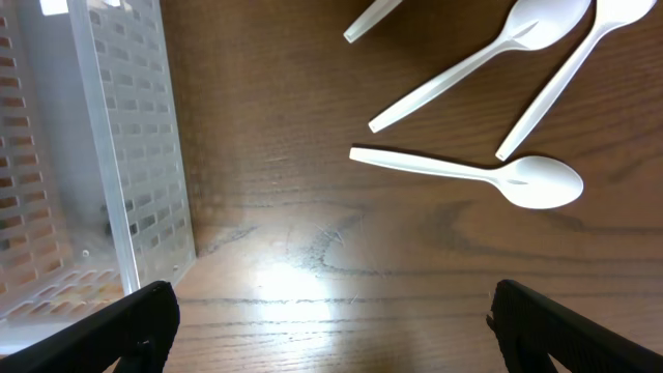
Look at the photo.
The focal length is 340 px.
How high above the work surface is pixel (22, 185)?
approximately 25 millimeters
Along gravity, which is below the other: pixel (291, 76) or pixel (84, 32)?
pixel (291, 76)
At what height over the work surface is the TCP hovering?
approximately 157 millimeters
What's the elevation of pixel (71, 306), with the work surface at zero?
approximately 55 millimeters
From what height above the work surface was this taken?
approximately 243 millimeters
